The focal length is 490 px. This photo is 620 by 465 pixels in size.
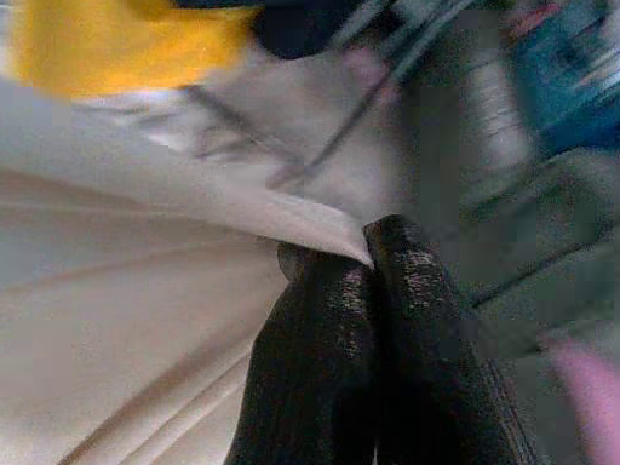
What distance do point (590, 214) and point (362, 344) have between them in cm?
91.6

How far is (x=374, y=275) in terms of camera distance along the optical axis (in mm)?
73

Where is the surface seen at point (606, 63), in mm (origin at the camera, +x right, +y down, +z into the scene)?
(560, -319, 913)

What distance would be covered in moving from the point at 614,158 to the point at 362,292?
96.5cm

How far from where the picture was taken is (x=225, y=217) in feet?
0.248

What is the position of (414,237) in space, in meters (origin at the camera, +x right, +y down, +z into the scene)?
(0.017, 0.001, 0.079)

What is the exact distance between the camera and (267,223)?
78 millimetres

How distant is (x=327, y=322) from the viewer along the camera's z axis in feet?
0.200

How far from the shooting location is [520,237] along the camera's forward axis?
889mm

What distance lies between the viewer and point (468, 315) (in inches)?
2.56

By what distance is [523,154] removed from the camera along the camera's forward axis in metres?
0.962

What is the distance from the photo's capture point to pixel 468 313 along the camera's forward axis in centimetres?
6.6

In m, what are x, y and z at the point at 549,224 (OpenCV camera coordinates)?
(0.424, -0.014, 0.866)

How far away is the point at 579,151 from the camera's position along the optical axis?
86.7cm

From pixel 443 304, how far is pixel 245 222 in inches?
1.29
